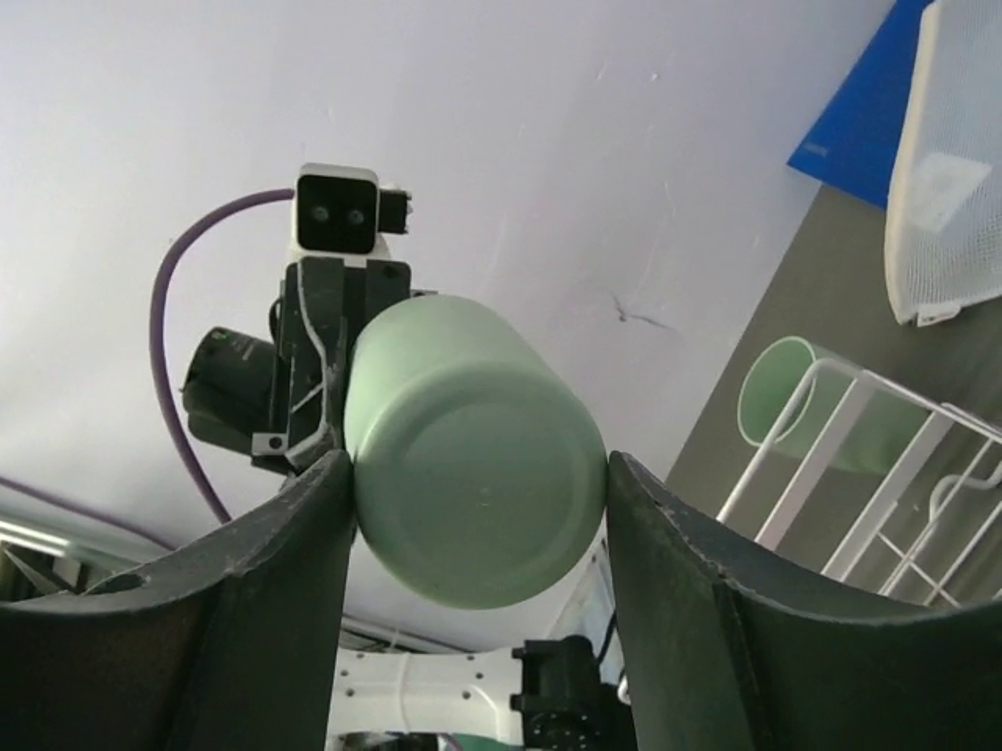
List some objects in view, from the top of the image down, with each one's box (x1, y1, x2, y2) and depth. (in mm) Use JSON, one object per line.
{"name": "white mesh basket", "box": [885, 0, 1002, 325], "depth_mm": 430}
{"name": "white wire dish rack", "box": [717, 358, 1002, 607], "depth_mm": 379}

